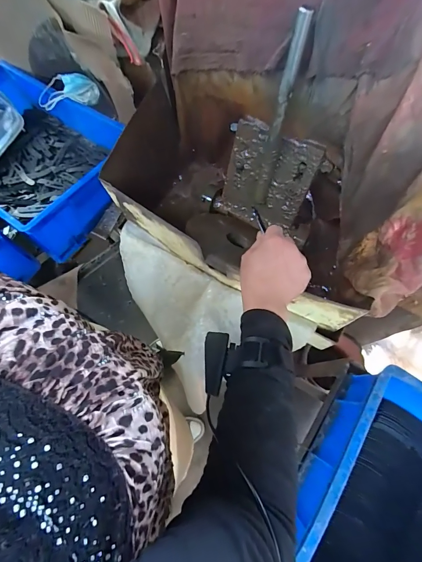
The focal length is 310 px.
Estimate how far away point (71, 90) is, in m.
0.638
